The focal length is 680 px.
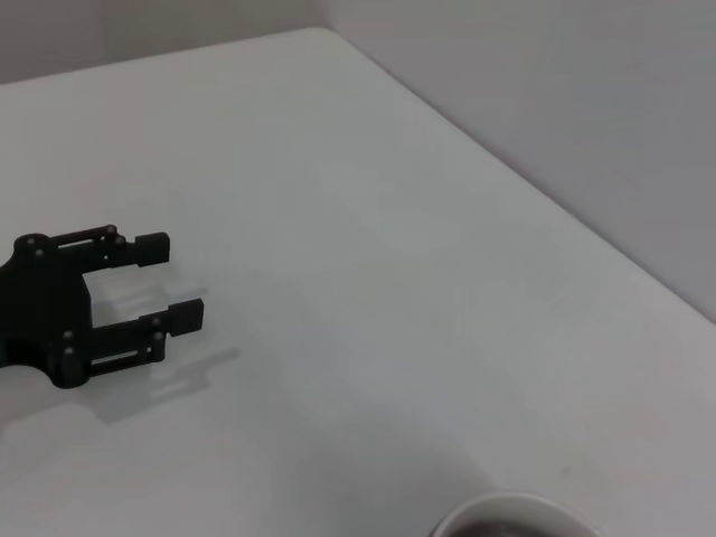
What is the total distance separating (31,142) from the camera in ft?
1.747

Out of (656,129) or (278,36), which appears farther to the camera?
(278,36)

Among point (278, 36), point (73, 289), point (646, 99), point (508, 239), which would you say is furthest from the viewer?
point (278, 36)

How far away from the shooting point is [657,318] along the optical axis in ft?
1.544

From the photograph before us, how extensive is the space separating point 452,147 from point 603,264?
0.562ft

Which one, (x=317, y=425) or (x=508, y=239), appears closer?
(x=317, y=425)

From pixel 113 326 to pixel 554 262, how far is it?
311 millimetres

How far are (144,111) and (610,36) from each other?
0.375 m

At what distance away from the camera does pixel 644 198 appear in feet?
1.539

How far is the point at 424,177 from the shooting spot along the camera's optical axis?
1.839ft

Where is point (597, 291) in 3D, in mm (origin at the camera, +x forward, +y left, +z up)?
(483, -165, -15)

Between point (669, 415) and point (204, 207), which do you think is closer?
point (669, 415)

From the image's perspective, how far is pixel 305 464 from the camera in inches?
14.21

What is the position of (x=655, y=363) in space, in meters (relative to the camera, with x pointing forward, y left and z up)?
(0.442, -0.187, -0.060)

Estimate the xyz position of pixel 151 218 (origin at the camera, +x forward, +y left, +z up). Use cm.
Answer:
(48.5, 15.2, 3.7)

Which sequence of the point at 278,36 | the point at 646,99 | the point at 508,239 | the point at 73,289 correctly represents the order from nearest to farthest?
the point at 73,289 < the point at 646,99 < the point at 508,239 < the point at 278,36

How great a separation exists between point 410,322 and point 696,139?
0.684 ft

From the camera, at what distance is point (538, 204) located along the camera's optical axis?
54.8cm

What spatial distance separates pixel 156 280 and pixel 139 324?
10.2cm

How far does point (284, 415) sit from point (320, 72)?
39.7 cm

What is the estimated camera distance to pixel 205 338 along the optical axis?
414mm

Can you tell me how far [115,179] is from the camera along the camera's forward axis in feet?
1.678

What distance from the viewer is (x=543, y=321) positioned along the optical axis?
17.99 inches
